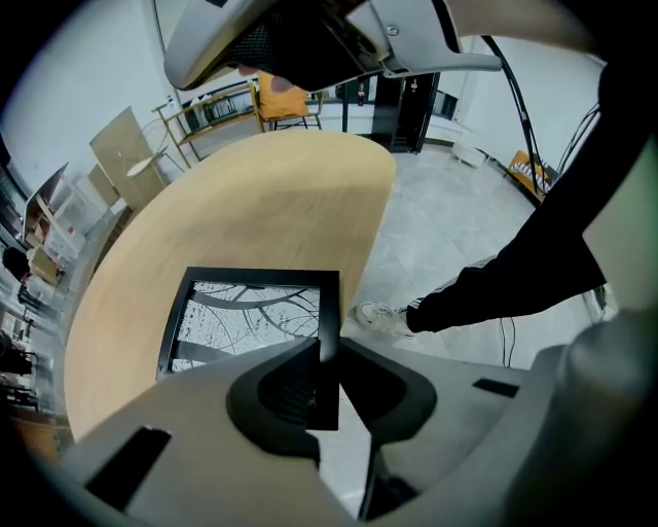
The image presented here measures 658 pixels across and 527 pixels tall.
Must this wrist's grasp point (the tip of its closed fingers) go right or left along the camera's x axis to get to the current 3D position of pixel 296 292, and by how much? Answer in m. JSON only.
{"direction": "left", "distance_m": 0.032}

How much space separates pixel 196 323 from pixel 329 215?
178mm

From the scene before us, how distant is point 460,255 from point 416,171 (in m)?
0.908

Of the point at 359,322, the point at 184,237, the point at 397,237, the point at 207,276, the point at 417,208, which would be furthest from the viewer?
the point at 417,208

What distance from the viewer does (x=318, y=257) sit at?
0.151m

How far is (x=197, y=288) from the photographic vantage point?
12.3cm

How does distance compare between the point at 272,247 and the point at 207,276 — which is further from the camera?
the point at 272,247

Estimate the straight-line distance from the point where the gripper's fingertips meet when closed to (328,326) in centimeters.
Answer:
1.2

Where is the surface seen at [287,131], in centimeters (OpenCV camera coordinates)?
(-13.1, -42.4, 39.9)

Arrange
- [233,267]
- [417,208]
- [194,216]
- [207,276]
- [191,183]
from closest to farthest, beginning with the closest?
[207,276]
[233,267]
[194,216]
[191,183]
[417,208]

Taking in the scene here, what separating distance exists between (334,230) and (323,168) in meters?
0.152

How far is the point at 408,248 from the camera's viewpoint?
2.501 feet

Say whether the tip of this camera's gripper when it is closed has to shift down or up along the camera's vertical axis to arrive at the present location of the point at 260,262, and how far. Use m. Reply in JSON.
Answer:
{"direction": "up", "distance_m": 0.054}

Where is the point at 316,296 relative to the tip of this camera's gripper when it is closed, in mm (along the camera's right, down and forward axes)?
(-17, -28, 6)

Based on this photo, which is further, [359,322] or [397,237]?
[397,237]

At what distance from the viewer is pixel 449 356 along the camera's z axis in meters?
0.516

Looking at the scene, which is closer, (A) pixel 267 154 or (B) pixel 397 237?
(A) pixel 267 154

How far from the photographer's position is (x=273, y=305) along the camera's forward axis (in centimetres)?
11.4

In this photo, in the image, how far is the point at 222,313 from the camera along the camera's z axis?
0.368 feet

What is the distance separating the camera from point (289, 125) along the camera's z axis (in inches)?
42.04

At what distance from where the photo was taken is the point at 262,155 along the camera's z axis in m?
0.293

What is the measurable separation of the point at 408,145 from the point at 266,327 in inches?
81.00

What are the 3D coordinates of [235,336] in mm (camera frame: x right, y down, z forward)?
(-73, 57, 106)

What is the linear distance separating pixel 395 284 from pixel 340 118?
5.493 feet

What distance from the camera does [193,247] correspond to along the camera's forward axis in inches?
6.34

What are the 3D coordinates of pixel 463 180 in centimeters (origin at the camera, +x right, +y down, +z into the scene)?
(137.2, -84.8, 117.5)

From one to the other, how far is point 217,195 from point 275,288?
224 mm
